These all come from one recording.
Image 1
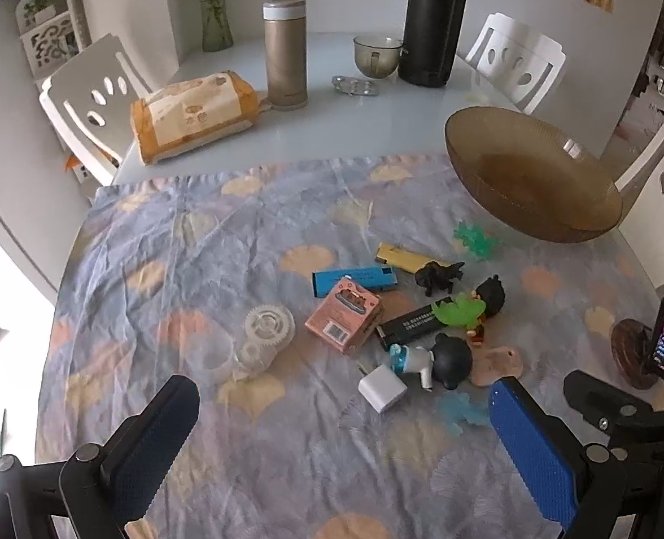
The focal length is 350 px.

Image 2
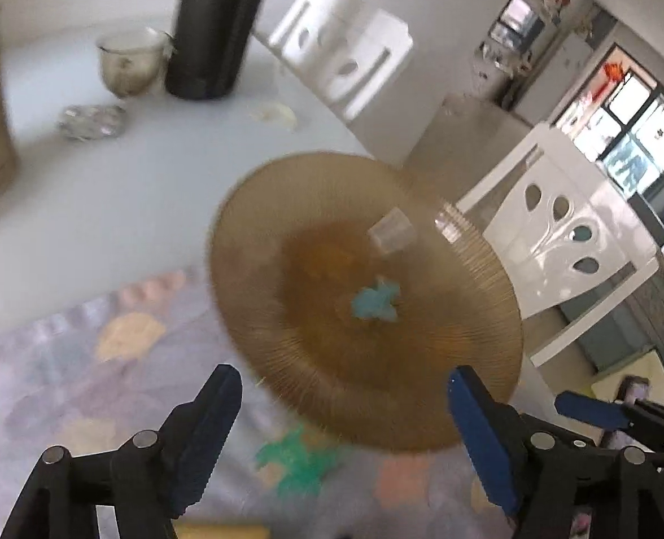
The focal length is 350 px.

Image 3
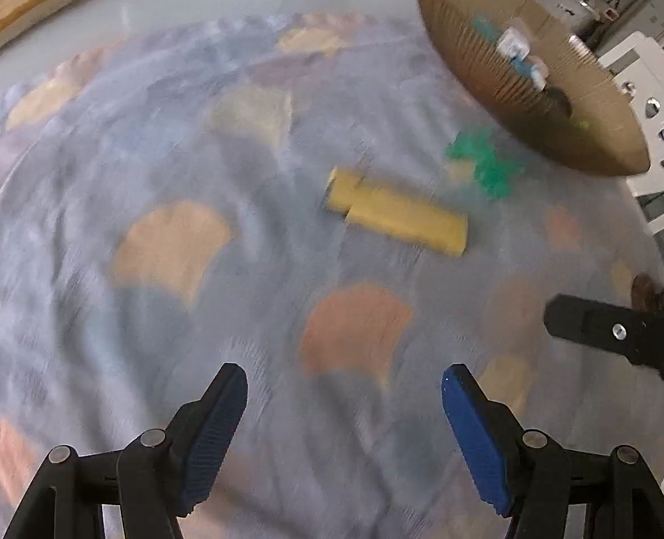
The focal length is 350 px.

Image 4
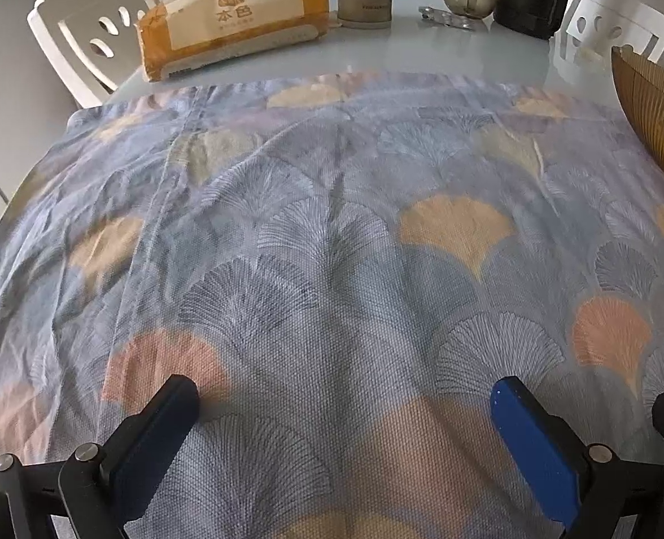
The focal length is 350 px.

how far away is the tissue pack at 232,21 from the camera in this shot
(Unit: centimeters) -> 25.9 centimetres.
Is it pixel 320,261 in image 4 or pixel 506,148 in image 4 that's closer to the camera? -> Pixel 320,261 in image 4.
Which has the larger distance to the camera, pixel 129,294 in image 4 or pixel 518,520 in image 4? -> Pixel 129,294 in image 4.
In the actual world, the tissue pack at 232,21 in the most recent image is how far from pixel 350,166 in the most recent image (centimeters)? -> 22.7 centimetres.
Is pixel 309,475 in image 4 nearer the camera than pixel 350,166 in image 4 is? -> Yes.
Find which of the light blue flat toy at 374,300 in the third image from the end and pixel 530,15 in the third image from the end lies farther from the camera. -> Pixel 530,15 in the third image from the end.
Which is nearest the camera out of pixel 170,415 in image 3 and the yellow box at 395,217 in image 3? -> Pixel 170,415 in image 3.
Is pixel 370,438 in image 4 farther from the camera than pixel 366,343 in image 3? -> No.
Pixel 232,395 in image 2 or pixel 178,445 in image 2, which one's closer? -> Pixel 178,445 in image 2.
